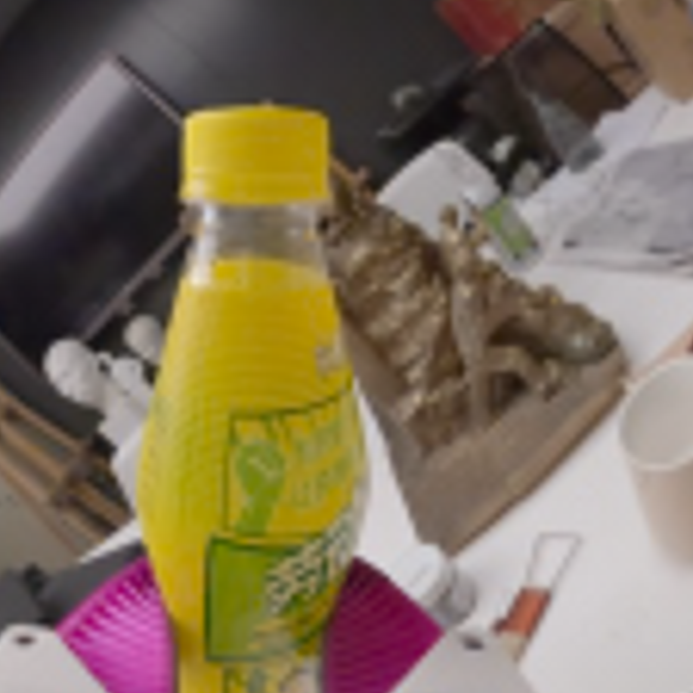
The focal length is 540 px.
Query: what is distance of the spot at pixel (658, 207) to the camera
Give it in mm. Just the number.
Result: 602
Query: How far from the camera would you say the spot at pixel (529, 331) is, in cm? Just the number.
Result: 50.5
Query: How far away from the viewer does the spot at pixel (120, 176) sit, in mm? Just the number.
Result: 2241
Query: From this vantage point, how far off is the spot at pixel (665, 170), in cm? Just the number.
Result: 64.1
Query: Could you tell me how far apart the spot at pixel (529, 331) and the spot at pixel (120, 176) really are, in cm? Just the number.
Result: 224.2
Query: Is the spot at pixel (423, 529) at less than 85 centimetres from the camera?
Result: yes
